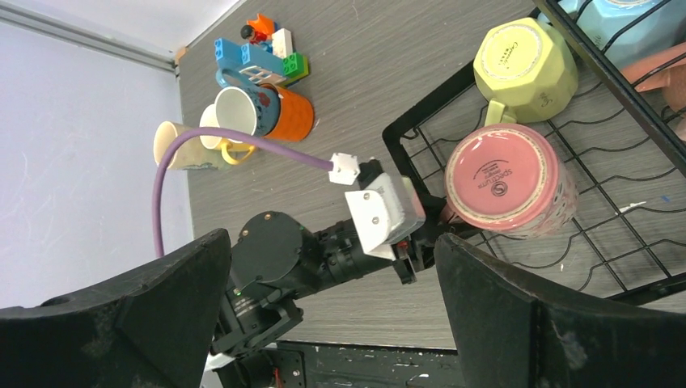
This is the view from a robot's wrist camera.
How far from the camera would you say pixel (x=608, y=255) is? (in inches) Estimated at 13.6 in.
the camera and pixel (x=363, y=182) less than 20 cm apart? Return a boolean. false
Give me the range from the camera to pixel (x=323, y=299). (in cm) I'd say 59.9 cm.
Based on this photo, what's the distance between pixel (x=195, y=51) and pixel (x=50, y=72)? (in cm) Estimated: 30.6 cm.
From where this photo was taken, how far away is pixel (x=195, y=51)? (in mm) Roughly 863 mm.
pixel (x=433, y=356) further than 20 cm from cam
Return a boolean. true
